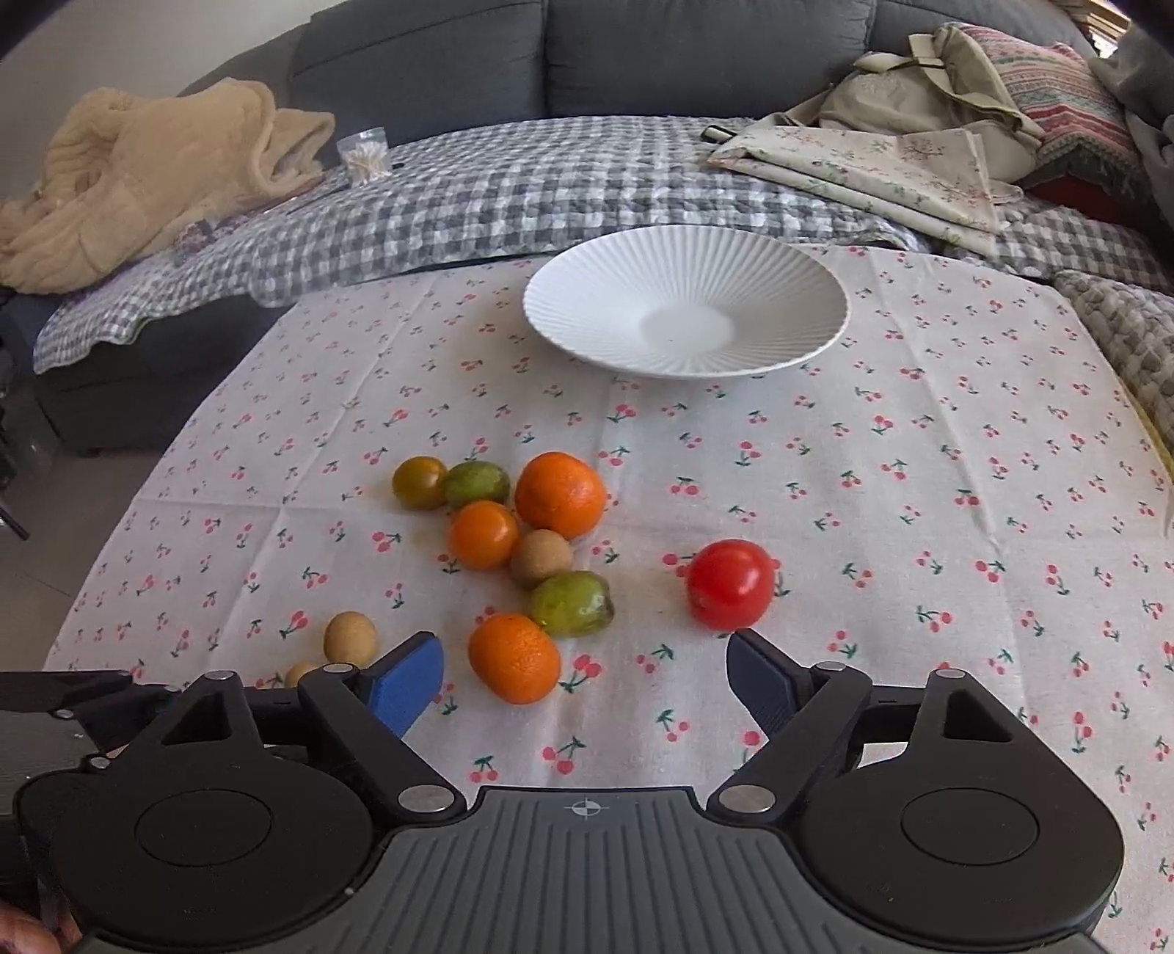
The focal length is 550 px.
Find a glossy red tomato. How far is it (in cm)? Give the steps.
Position in the image: (731, 585)
Endpoints: (721, 633), (736, 539)
Apparent size = √((736 - 721)² + (633 - 539)²) = 95 px
Actual size ≈ 3.8 cm
Distance = focal length · actual size / apparent size = 550 · 3.8 / 95 = 22.0 cm
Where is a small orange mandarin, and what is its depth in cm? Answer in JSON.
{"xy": [515, 658], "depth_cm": 19.6}
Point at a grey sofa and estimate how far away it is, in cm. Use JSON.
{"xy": [660, 58], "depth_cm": 68.5}
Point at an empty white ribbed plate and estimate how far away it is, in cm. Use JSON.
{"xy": [608, 293], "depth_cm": 38.1}
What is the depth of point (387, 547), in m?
0.276
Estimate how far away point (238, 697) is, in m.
0.073
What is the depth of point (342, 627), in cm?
22.4
